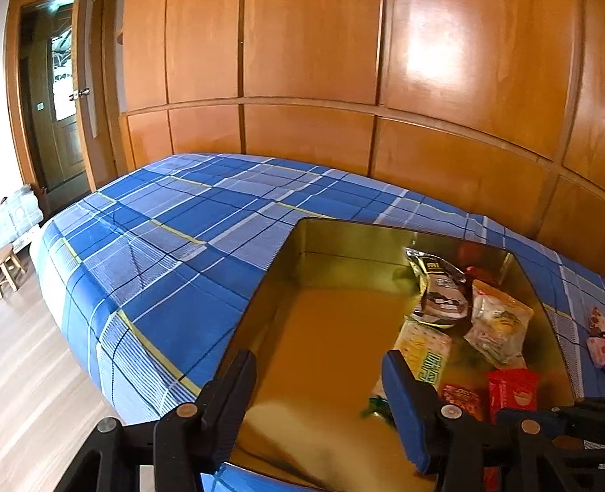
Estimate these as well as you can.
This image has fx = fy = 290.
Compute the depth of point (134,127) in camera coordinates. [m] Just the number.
1.056

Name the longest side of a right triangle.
The longest side of a right triangle is called the hypotenuse.

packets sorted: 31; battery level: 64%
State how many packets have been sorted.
31 packets have been sorted.

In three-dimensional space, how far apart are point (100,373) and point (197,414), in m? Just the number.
0.300

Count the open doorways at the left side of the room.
One doorway.

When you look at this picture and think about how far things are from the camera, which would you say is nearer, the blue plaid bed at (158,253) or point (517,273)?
point (517,273)

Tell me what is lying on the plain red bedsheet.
The sheet is blue plaid; a tray of packets.

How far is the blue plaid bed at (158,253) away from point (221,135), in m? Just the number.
0.561

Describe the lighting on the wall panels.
A bright glare reflects off the glossy panels at the upper right.

